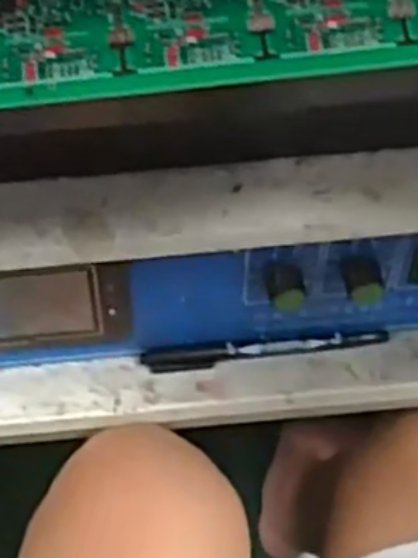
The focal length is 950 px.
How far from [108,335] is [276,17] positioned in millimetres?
308

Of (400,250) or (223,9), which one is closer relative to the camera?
(223,9)

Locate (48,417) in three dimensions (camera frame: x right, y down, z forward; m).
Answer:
(-0.088, 0.076, 0.517)

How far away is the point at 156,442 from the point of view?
1.725ft

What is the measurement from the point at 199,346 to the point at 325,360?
7.1cm

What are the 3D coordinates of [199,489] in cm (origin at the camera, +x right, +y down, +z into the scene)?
(-0.5, 11.3, 51.6)

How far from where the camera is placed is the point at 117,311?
49.3 cm

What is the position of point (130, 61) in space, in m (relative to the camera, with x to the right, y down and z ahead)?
(-0.018, -0.050, 0.216)

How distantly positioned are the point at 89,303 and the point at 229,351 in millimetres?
94

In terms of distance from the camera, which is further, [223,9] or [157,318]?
[157,318]

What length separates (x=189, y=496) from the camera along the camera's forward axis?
20.21 inches

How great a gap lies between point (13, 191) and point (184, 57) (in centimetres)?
21.0

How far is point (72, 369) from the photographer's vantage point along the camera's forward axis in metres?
0.53

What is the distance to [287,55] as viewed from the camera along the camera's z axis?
0.718 ft

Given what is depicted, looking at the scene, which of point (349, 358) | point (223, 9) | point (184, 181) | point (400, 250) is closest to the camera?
point (223, 9)

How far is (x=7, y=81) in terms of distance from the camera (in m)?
0.21

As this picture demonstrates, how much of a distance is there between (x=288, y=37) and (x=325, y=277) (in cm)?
29.2

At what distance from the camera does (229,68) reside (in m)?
0.22

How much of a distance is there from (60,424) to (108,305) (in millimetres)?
78

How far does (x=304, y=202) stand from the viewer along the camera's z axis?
0.41 meters

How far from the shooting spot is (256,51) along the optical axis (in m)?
0.22

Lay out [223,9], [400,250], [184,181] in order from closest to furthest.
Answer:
[223,9] → [184,181] → [400,250]
